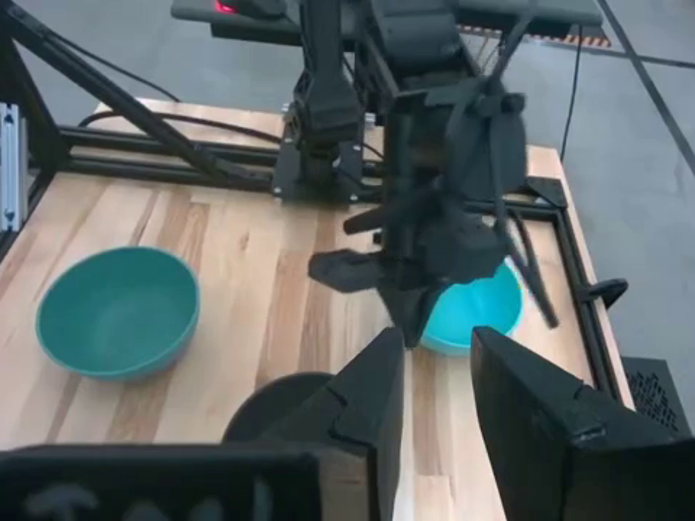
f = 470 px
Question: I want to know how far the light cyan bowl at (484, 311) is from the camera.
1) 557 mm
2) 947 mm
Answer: 1) 557 mm

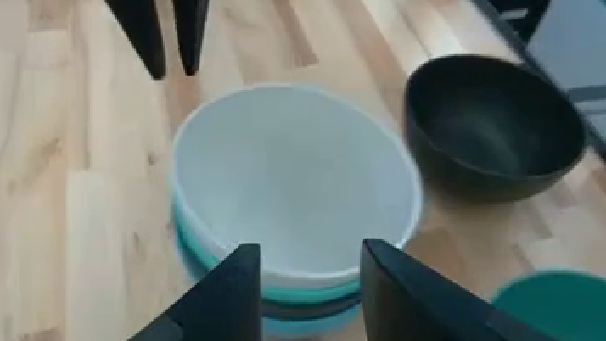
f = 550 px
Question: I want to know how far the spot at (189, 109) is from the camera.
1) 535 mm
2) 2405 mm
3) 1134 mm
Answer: 1) 535 mm

